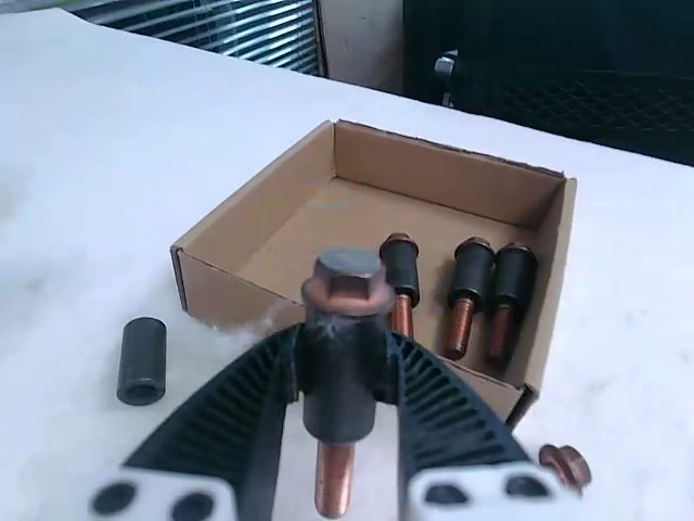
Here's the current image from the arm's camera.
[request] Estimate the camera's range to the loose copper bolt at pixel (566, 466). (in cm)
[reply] Roughly 17.3 centimeters
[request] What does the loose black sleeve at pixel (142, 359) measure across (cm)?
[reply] Roughly 1.9 centimeters
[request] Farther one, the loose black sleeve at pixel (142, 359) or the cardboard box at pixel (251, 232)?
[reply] The cardboard box
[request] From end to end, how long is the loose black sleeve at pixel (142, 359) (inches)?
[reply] Roughly 1.6 inches
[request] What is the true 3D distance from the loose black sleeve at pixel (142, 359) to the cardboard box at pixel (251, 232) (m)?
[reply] Roughly 0.085 meters
